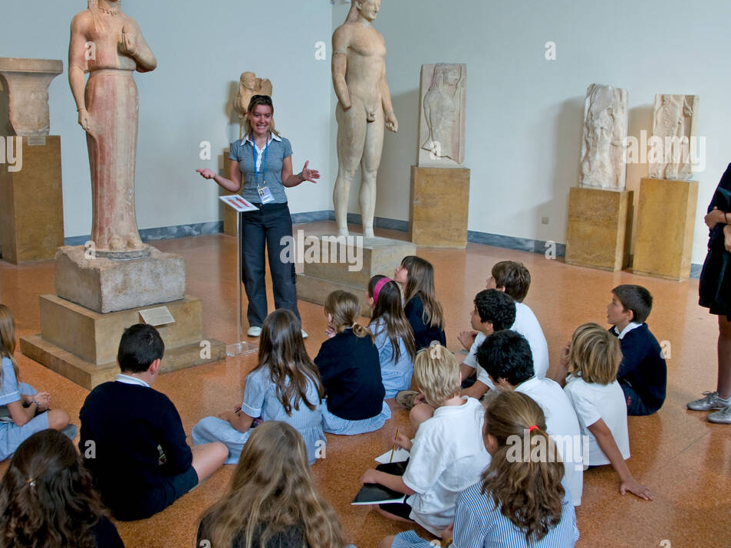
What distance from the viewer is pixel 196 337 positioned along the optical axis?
220 inches

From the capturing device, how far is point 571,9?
946 cm

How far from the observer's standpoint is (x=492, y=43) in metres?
10.2

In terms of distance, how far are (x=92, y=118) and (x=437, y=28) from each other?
6.54 metres

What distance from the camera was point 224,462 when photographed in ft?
13.1

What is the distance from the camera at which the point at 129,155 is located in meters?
5.34

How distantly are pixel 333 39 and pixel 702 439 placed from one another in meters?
4.52

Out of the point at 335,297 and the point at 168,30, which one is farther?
the point at 168,30

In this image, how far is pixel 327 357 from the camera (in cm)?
432

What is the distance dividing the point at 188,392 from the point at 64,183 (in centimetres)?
525

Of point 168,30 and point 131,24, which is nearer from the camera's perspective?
point 131,24

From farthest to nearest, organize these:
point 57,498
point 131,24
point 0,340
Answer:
point 131,24 > point 0,340 > point 57,498

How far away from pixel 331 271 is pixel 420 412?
344 centimetres

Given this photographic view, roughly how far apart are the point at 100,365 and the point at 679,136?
20.9 ft

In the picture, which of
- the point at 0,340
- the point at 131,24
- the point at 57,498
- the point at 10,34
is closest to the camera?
the point at 57,498

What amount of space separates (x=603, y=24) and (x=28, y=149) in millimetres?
6425

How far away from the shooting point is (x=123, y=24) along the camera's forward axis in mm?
5097

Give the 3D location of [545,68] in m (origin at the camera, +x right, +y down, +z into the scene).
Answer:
(2.13, -2.44, 9.79)

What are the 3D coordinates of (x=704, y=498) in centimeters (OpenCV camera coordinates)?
(160, 106, 390)

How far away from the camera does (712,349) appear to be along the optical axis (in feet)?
20.3

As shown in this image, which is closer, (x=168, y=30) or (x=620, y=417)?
(x=620, y=417)

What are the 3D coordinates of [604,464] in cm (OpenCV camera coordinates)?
(122, 97, 419)

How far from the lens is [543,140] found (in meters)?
9.95
